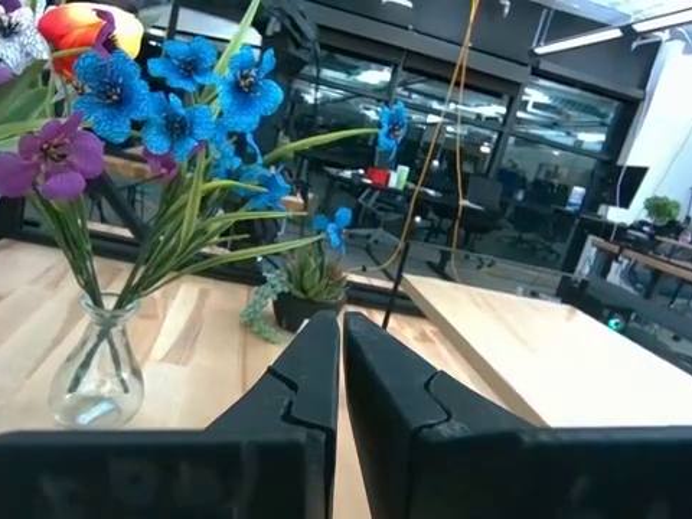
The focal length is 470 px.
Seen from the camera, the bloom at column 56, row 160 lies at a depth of 0.17 metres.
